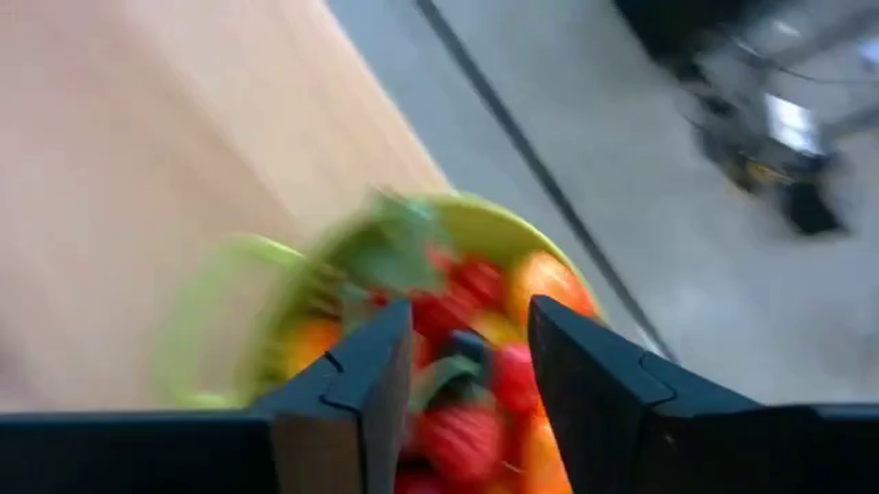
tool-frame move to the red strawberry located at (459, 430): left by 0.1 in, down by 2.0 in, forward by 0.7 in
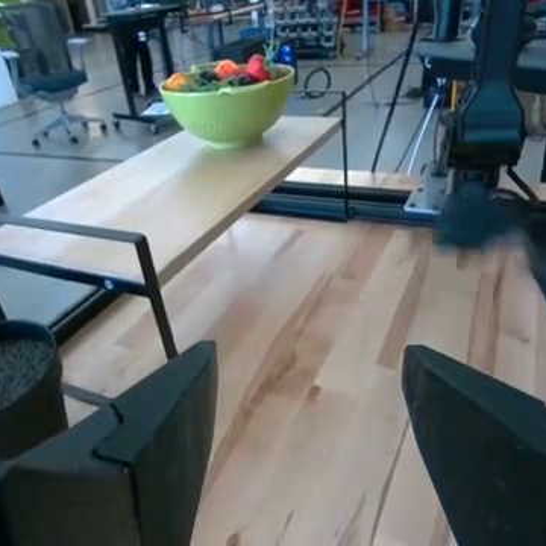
tool-frame move to the lime-green bowl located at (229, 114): left by 1.9 in, up by 1.6 in, forward by 17.0 in
